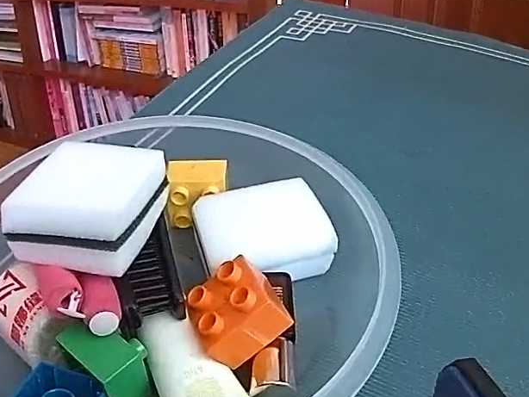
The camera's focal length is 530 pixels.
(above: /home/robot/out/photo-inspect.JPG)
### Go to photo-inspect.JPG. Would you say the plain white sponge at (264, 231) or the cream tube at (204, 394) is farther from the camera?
The plain white sponge.

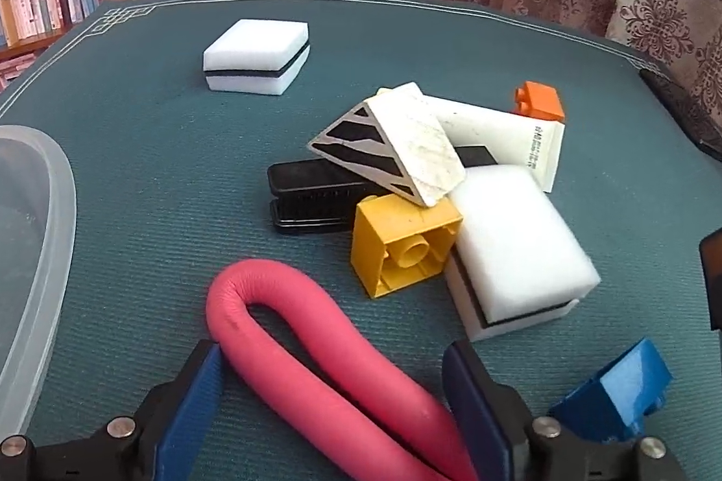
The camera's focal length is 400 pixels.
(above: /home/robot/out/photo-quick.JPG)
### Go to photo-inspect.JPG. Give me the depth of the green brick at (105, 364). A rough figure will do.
185 millimetres.

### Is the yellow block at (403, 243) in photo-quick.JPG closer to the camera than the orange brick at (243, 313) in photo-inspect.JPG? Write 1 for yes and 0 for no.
1

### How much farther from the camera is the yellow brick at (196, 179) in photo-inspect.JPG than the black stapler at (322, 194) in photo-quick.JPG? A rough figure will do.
127 millimetres.

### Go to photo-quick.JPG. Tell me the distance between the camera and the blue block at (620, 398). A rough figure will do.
87 millimetres.

